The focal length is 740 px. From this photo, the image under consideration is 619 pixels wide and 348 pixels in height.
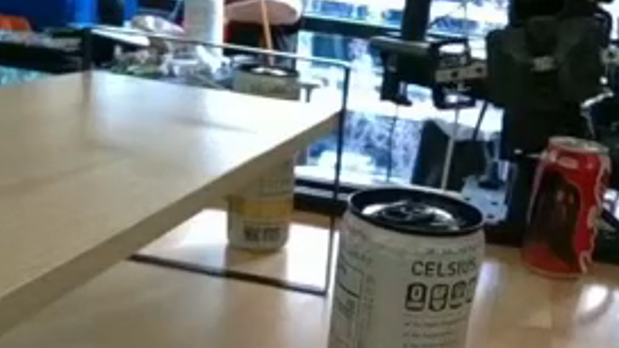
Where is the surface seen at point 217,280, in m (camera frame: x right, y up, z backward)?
(-0.071, -0.086, -0.597)

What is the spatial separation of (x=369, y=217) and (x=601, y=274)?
0.48m

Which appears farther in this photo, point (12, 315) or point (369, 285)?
point (369, 285)

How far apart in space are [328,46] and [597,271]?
300.0 cm

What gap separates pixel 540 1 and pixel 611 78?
0.269 ft

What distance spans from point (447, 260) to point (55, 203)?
146 mm

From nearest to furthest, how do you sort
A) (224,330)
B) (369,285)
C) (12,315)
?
(12,315) → (369,285) → (224,330)

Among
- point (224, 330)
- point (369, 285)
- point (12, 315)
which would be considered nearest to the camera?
point (12, 315)

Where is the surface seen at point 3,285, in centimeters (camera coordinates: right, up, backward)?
(-8.4, -3.2, -21.8)

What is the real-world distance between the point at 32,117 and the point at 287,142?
135 mm

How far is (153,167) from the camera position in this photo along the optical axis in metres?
0.35

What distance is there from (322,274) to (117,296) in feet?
0.54

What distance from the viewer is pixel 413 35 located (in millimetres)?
1294

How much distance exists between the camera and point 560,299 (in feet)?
1.99

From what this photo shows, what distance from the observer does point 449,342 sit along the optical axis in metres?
0.28

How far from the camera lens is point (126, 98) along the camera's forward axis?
1.659 feet

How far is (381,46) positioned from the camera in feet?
4.06

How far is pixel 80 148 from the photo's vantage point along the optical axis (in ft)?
1.23

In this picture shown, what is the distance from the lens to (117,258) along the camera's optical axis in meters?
0.27

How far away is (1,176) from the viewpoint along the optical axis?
317 millimetres

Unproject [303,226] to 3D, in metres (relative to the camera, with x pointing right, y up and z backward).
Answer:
(-0.003, -0.053, -0.740)
